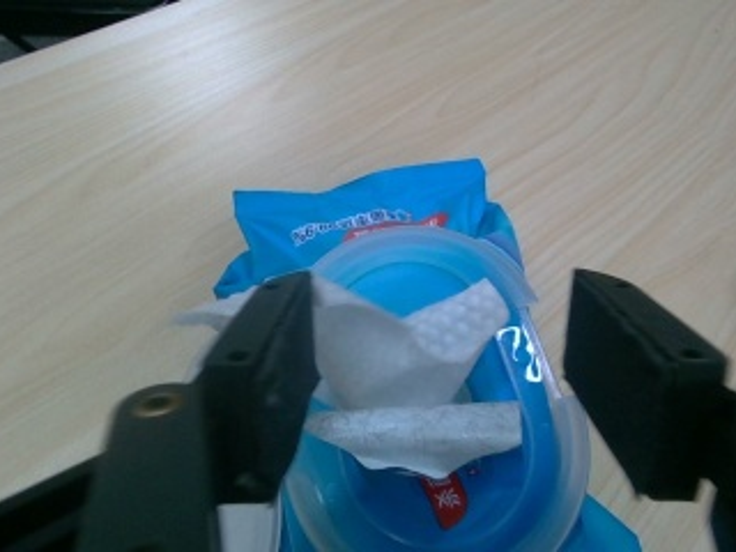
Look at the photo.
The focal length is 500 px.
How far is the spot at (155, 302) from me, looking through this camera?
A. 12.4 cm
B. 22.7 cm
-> B
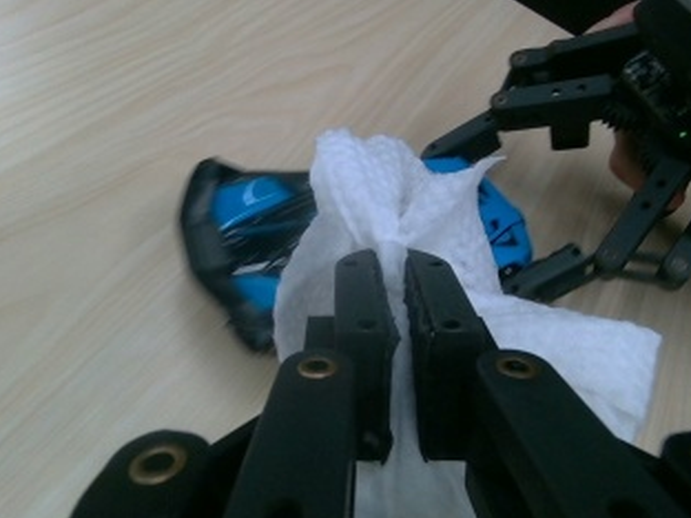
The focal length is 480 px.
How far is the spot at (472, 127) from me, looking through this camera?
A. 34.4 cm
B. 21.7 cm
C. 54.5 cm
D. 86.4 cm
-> B
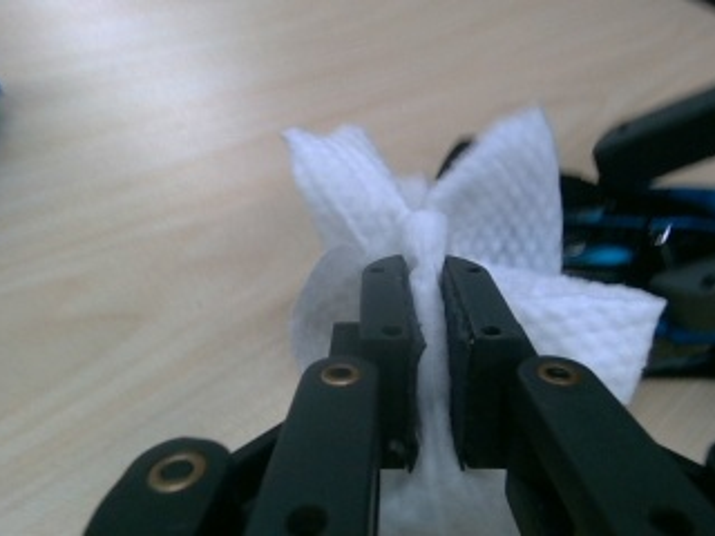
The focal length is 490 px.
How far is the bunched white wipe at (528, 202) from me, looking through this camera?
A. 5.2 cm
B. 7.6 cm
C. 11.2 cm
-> C
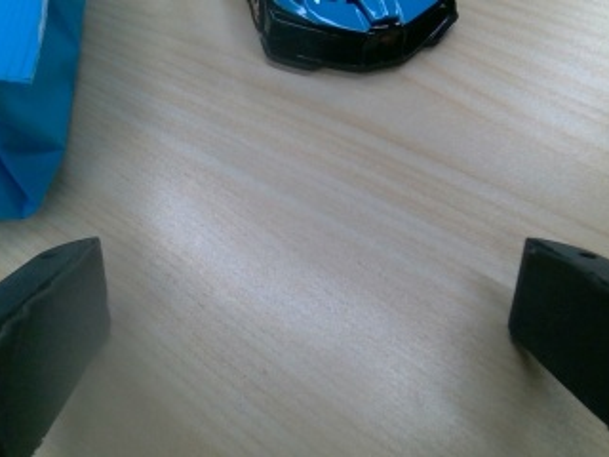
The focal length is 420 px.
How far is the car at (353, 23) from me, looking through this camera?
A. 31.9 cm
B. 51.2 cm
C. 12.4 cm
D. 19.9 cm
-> C
